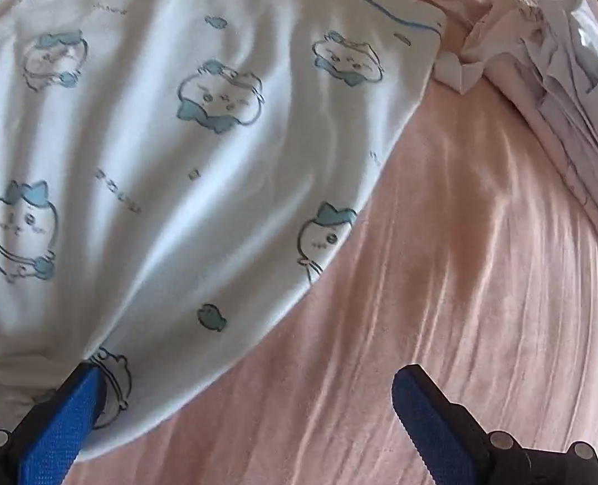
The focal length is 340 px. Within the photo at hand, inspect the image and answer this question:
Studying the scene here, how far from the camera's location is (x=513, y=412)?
155mm

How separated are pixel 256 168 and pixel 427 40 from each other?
170 millimetres

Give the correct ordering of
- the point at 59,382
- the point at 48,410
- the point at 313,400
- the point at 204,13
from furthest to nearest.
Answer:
the point at 204,13, the point at 313,400, the point at 59,382, the point at 48,410

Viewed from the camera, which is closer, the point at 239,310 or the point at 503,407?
the point at 239,310

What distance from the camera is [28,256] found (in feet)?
0.330

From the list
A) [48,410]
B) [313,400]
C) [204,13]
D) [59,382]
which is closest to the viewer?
[48,410]

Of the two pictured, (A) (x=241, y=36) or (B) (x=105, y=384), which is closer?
(B) (x=105, y=384)

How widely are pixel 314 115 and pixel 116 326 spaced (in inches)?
4.87

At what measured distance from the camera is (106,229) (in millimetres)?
113

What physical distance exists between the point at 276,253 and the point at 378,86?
0.367 feet

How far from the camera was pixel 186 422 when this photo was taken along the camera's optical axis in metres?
0.107

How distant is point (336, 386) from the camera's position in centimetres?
12.7

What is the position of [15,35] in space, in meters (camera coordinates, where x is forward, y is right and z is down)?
(0.113, -0.148, -0.120)

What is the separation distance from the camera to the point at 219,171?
0.436 feet

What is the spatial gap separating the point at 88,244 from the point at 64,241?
0.010 meters

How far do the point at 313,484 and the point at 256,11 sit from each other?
0.234 metres

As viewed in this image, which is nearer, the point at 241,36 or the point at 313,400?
the point at 313,400

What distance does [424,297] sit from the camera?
0.490 ft

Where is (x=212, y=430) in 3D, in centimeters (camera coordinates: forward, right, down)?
(10.9, -3.0, 6.9)

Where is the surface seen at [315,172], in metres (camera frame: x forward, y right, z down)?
(0.146, 0.008, -0.030)

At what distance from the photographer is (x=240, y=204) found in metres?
0.132

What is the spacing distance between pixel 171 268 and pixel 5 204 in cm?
7.8

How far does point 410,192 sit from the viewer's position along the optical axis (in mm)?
161
